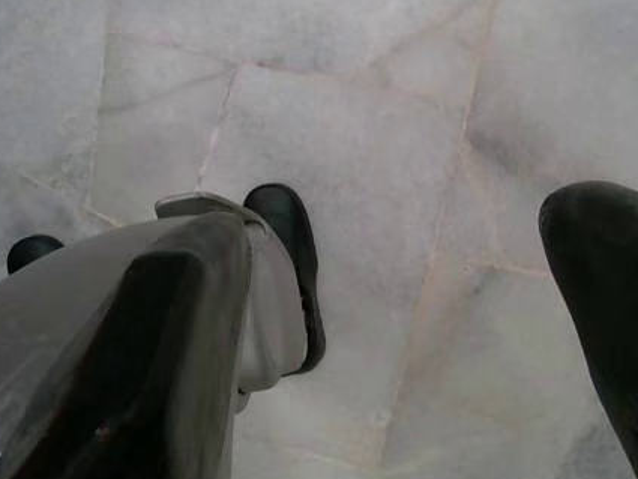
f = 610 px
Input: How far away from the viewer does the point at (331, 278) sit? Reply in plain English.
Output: From the viewpoint of this photo, the point at (331, 278) is 646 mm away.
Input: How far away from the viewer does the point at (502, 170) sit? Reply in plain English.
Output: From the viewpoint of this photo, the point at (502, 170) is 622 mm away.
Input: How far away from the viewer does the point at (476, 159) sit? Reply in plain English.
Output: From the viewpoint of this photo, the point at (476, 159) is 620 mm away.
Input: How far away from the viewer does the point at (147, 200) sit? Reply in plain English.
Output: From the viewpoint of this photo, the point at (147, 200) is 639 mm away.
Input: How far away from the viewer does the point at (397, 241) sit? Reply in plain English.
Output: From the viewpoint of this photo, the point at (397, 241) is 634 mm away.
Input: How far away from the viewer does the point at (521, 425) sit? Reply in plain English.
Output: From the viewpoint of this photo, the point at (521, 425) is 668 mm away.
